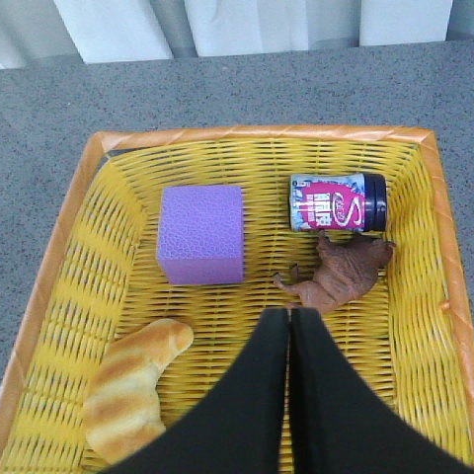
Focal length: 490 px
Planning a pinch grasp: is the small jar narrower than the 7 centimetres finger gap? Yes or no?
Answer:
yes
Along the viewing direction, how far away is the purple block?
Answer:
35.6 centimetres
Give an estimate of the distance between the yellow basket @ (440, 247) and the croissant @ (135, 386).
Answer:
23.1 centimetres
What is the distance between the camera and the croissant?
Answer:
32.6 centimetres
how far apart the small jar @ (337, 202) and the purple block @ (202, 234)
Answer:
10.9 centimetres
